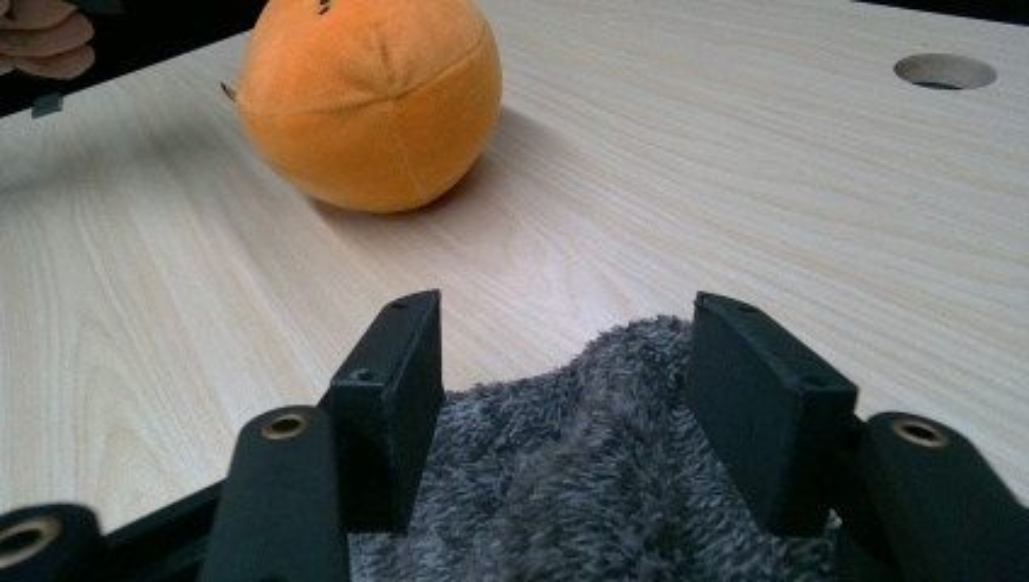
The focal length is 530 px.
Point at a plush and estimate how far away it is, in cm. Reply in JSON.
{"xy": [370, 103], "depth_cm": 21.2}
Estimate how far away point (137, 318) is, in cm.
24.8
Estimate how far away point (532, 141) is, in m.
0.313
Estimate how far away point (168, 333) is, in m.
0.238
